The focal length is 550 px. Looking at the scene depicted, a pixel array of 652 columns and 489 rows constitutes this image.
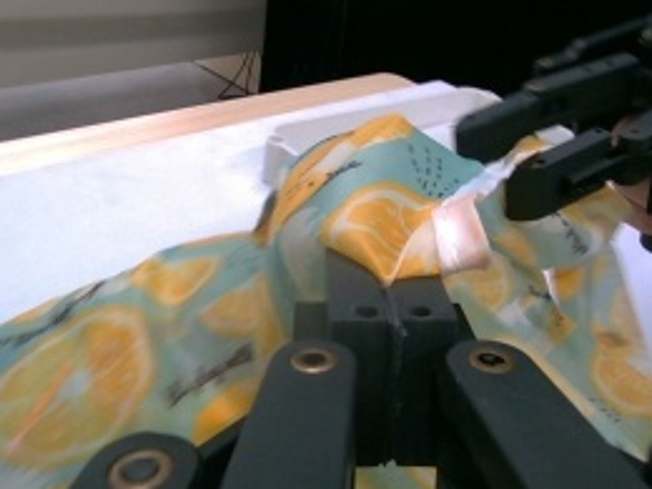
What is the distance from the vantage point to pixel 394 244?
0.329 ft

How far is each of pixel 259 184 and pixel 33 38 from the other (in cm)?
121.3

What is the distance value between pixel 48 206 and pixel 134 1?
4.271 ft

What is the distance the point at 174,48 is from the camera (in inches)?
63.73

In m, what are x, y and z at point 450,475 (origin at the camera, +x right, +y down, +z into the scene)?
(0.017, 0.032, 0.075)

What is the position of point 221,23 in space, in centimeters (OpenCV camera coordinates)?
(-32.5, -68.9, 168.4)

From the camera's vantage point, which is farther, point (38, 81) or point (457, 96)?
point (38, 81)

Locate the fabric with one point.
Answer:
(76, 362)

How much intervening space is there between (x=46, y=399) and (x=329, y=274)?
9.1 centimetres

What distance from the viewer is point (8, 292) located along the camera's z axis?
29.7cm

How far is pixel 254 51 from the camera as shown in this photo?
183.1 centimetres

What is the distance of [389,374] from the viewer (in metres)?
0.08

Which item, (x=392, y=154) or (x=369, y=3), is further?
(x=369, y=3)

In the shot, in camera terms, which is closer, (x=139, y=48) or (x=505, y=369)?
(x=505, y=369)

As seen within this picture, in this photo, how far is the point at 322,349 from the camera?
2.90 inches

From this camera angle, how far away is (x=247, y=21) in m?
1.74

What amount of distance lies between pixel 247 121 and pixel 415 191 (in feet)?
1.49

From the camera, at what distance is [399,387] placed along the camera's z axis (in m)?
0.08
